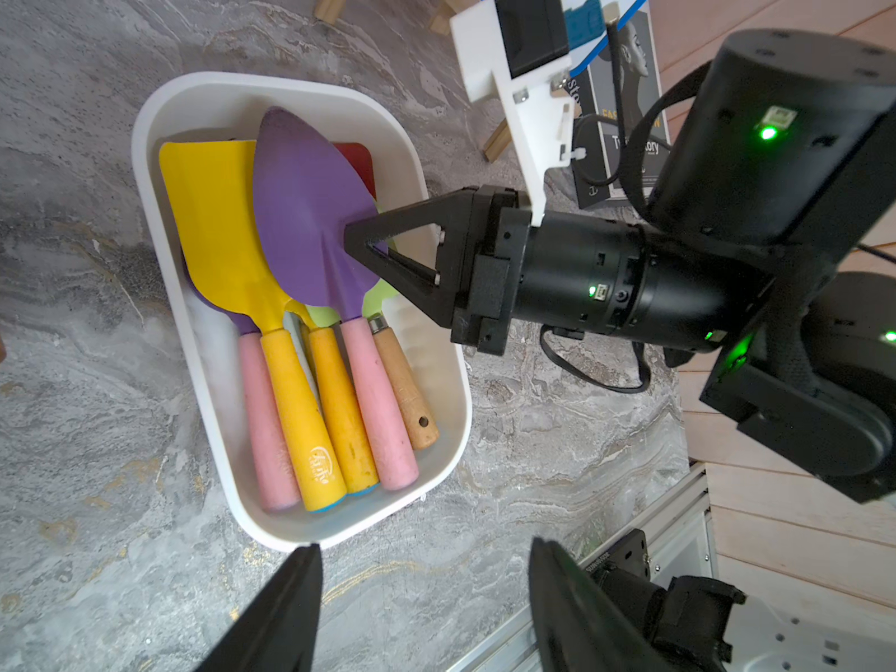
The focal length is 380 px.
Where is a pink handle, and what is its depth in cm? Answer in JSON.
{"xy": [388, 439], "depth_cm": 23.4}
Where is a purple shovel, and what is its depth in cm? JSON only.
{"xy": [310, 192], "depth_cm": 19.7}
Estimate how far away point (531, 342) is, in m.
0.403
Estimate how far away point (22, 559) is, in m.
0.189
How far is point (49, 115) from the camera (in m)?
0.204
